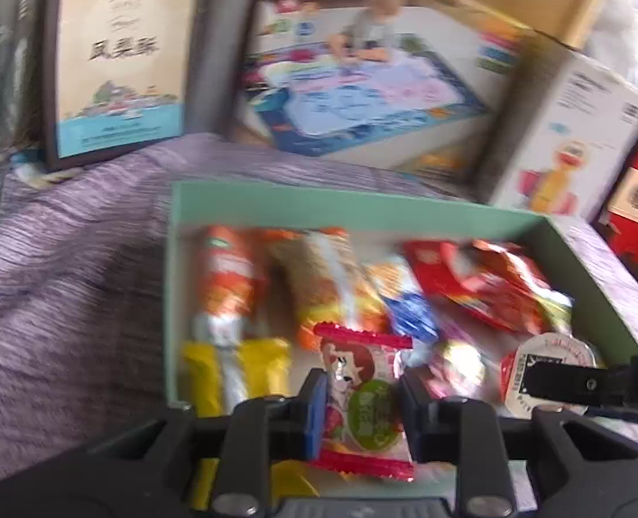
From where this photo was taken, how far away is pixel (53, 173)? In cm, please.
37.1 centimeters
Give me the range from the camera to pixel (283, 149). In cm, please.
49.1 centimeters
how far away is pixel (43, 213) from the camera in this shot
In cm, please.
30.7 centimeters
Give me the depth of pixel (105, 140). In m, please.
0.396 meters
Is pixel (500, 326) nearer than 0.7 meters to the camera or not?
Yes
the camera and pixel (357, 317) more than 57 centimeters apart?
No
